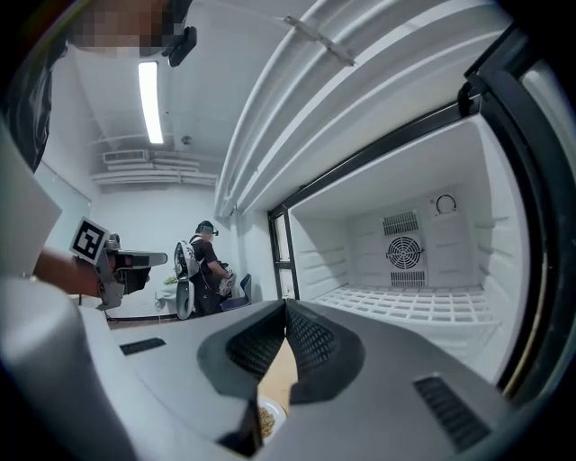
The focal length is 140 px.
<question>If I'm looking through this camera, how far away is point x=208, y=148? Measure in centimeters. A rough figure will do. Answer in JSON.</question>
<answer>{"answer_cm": 203}</answer>
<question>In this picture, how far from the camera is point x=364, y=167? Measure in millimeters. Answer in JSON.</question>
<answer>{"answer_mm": 169}</answer>
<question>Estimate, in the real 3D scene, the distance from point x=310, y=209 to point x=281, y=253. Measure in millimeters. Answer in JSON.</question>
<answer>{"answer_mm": 1786}</answer>
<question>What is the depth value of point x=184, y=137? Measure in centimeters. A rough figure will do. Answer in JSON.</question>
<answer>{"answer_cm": 165}</answer>
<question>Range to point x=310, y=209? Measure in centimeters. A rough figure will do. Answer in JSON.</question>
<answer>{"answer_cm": 32}</answer>
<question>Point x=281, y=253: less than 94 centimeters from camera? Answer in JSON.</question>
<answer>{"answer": false}</answer>
